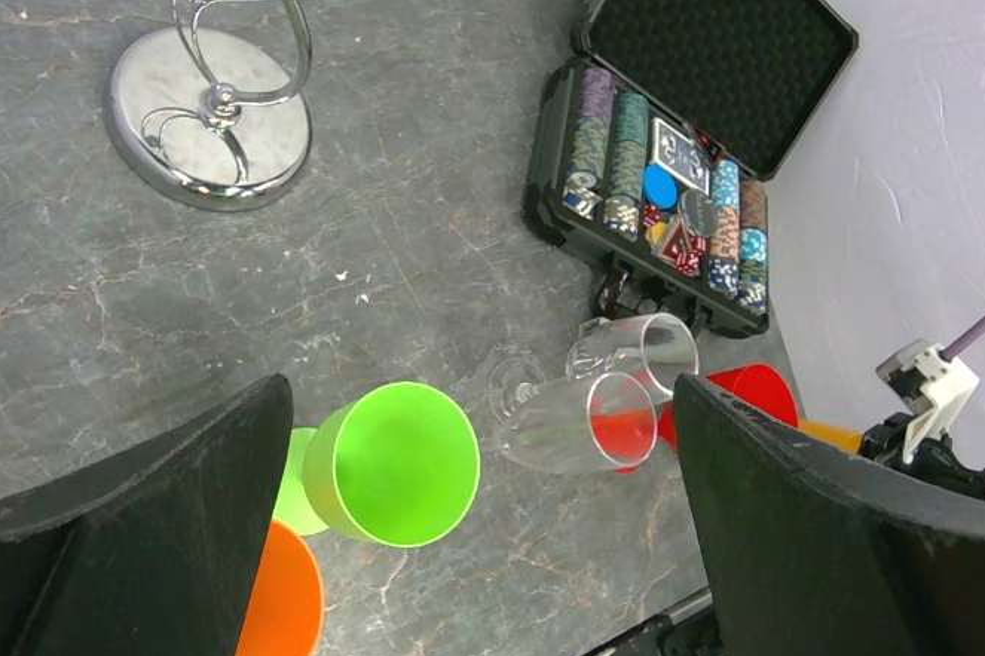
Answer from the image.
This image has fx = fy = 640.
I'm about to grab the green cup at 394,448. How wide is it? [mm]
91 mm
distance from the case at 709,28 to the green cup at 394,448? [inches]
24.4 in
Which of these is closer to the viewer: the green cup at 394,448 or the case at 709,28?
The green cup
